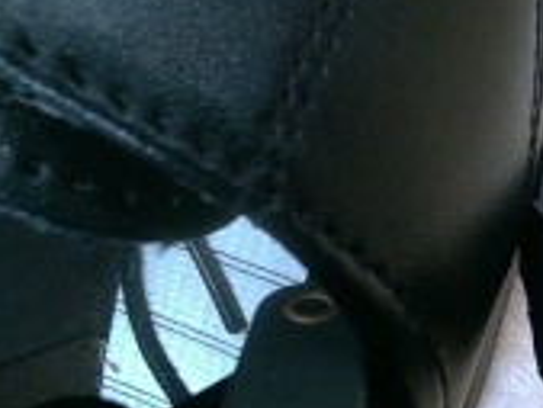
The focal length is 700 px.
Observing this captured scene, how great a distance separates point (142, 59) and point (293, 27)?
11 millimetres

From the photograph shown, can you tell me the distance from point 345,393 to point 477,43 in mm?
35

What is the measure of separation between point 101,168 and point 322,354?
2.8 centimetres

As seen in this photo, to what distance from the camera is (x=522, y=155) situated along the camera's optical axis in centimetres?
8.1

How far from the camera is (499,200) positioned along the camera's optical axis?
0.258 ft

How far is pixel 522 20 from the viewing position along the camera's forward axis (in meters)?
0.07

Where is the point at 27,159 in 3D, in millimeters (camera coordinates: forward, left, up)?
(52, 16, 3)

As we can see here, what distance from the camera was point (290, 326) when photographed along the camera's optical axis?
73mm

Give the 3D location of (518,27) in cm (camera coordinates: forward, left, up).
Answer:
(7.0, -2.6, 1.9)

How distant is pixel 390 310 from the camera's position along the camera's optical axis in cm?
6.7

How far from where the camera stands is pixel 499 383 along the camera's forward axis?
0.14 m

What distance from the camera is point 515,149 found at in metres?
0.08

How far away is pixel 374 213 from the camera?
6.3cm

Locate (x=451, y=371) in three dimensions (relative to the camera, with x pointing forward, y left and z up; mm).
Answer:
(80, -21, -20)

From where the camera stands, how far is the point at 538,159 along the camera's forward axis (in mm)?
87
